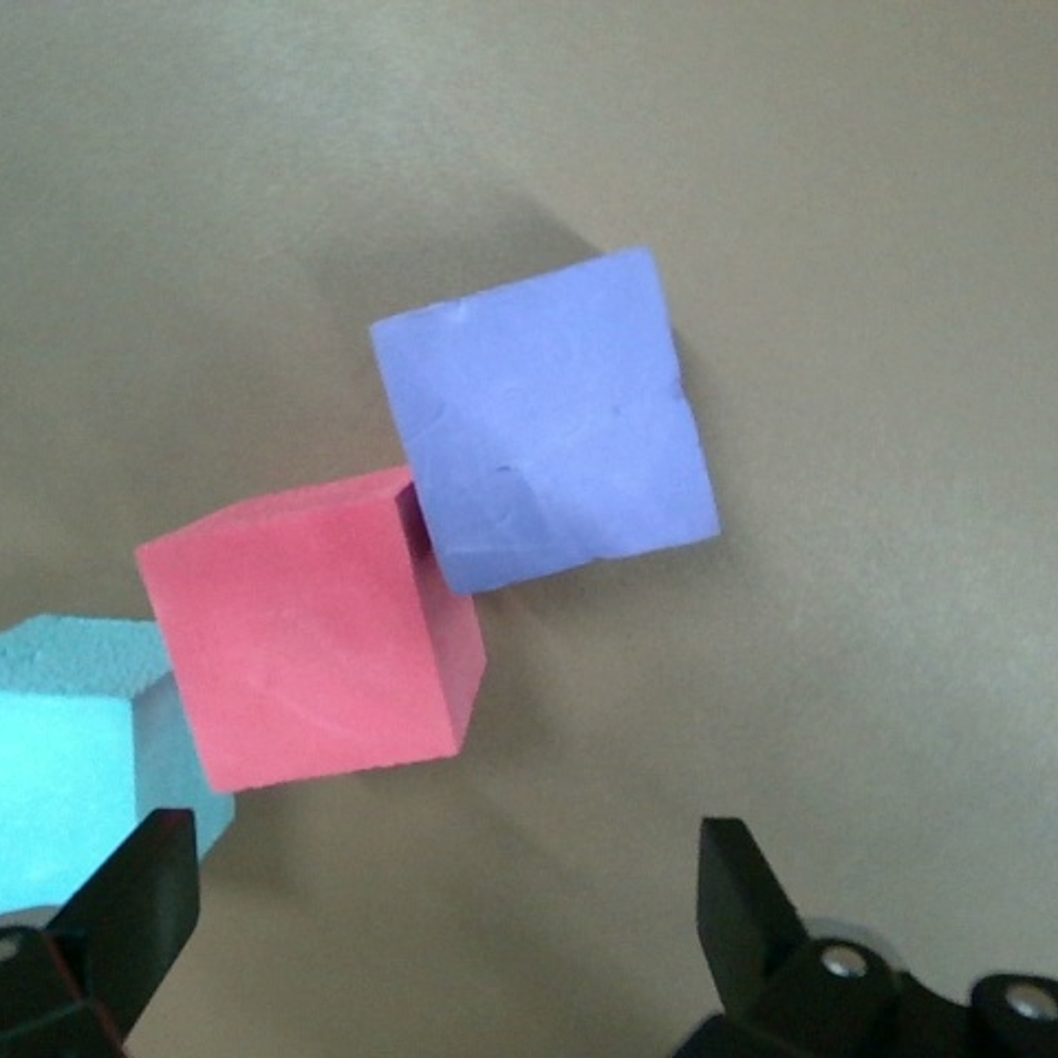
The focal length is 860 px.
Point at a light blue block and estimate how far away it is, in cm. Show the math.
Position in the image: (543, 417)
Edges: (509, 285), (582, 562)
Apparent size = √((582 − 509)² + (562 − 285)²) = 286 px
Actual size ≈ 5.8 cm
Distance = focal length × actual size / apparent size = 860 × 5.8 / 286 = 17.4 cm
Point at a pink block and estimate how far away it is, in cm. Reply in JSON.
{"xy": [327, 651], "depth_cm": 18.5}
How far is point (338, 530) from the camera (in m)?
0.180
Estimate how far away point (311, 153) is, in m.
0.222
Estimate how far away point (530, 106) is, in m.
0.216
